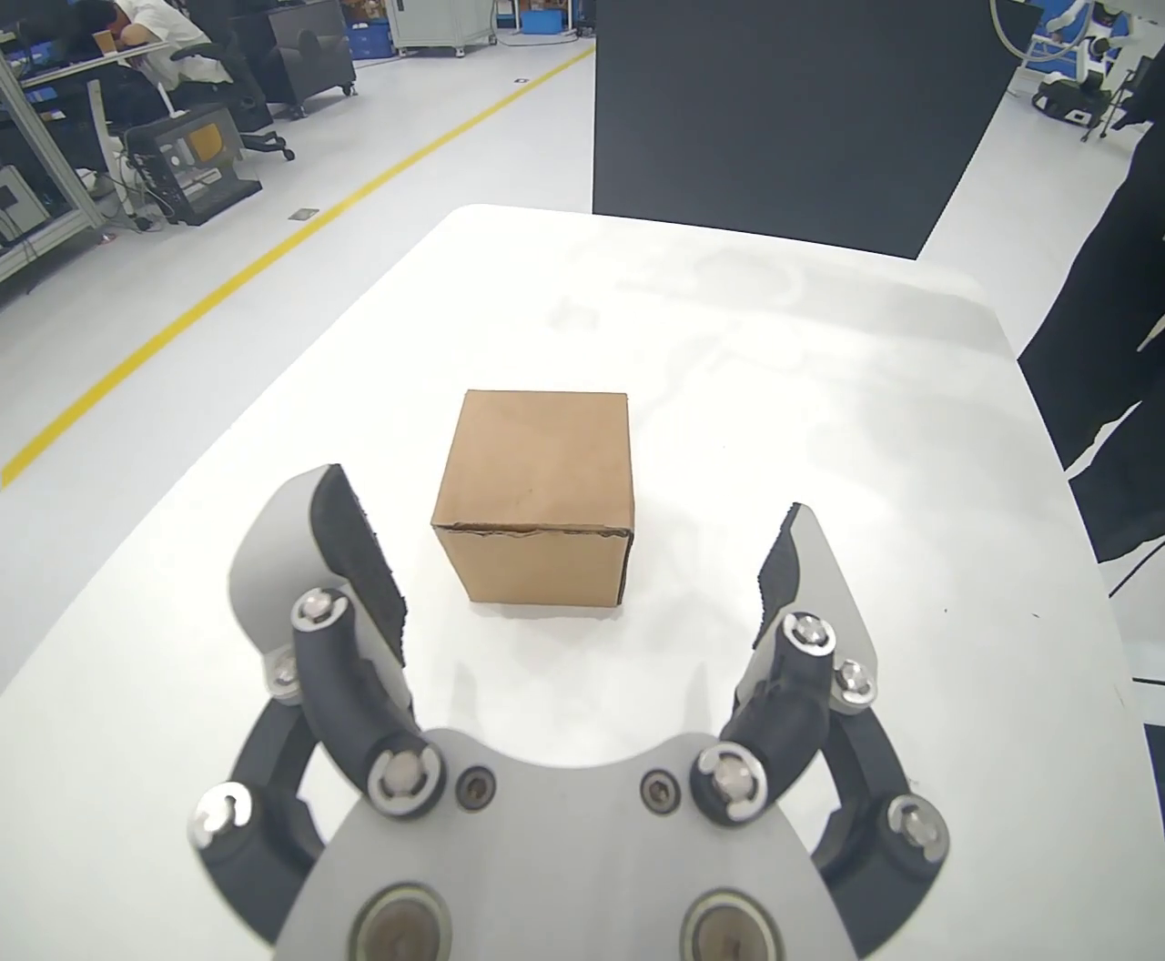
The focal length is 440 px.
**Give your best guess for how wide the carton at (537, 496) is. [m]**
About 0.082 m, judging by the image.

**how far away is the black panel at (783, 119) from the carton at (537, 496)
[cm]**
It's about 101.0 cm.

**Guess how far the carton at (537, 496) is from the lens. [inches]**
7.1 in.

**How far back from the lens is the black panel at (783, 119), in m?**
I'd say 0.779 m.

